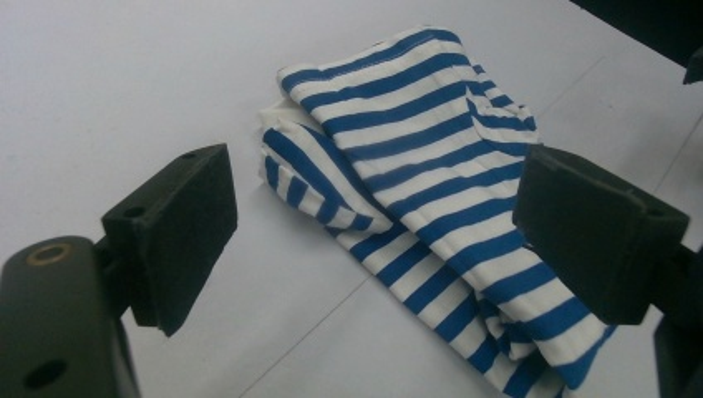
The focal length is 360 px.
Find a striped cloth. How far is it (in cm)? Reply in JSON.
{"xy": [425, 136], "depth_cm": 20.2}
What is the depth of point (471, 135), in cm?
20.6
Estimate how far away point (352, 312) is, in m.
0.173
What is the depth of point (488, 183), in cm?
19.3
